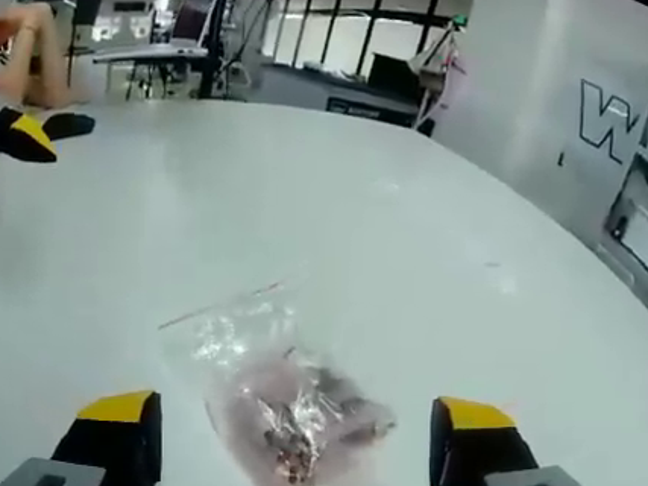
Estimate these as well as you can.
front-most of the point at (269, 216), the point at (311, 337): the point at (311, 337)
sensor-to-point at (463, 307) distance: 27.6 centimeters
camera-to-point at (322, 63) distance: 441.0 centimeters
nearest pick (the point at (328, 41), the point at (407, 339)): the point at (407, 339)
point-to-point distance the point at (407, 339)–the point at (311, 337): 7.4 centimeters
